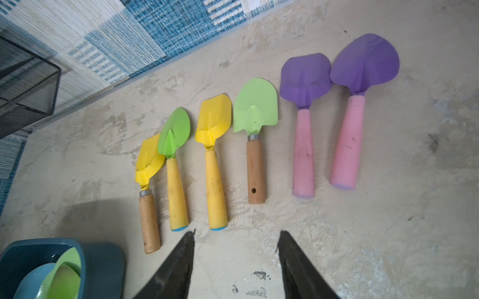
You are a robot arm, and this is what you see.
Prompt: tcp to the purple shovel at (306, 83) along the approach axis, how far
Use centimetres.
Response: ~17.3 centimetres

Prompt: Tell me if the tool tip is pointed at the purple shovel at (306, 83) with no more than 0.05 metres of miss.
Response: no

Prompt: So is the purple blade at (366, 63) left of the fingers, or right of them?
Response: right

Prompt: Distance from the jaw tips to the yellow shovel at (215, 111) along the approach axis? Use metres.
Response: ~0.206 metres

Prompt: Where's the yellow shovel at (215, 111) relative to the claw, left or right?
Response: left

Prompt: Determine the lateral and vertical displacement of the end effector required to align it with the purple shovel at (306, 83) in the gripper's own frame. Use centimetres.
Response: right by 9.1 centimetres and up by 6.0 centimetres

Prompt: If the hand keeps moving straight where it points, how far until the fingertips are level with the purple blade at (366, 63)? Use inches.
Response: ~6.4 inches

